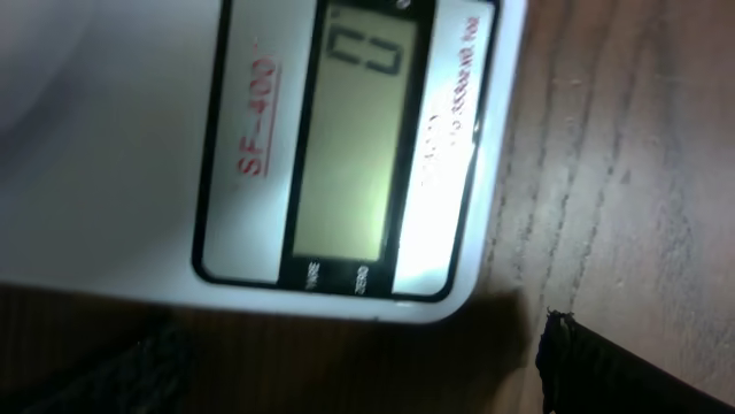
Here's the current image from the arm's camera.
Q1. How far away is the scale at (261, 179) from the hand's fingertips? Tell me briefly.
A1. Estimated at 4.9cm.

